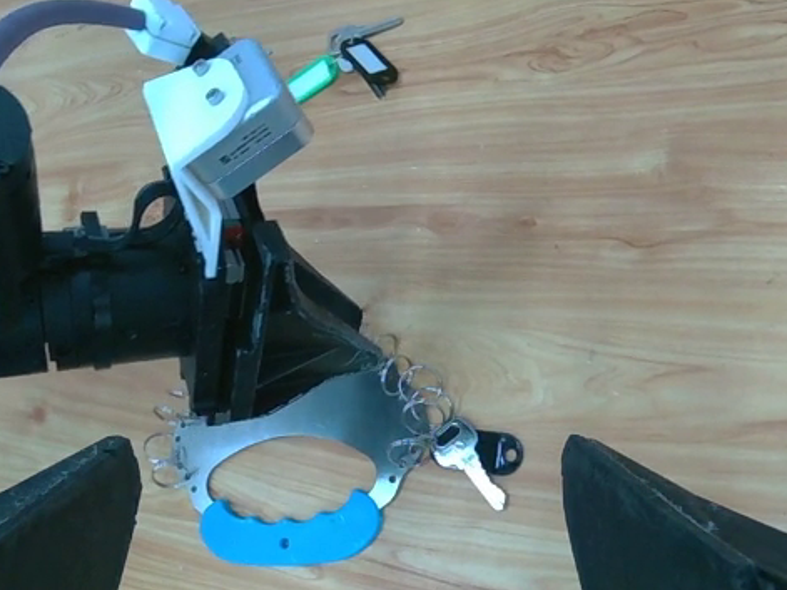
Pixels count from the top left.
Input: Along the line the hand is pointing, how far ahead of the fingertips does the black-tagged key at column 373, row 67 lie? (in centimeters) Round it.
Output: 35
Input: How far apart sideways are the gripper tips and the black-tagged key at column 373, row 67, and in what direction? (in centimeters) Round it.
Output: 2 right
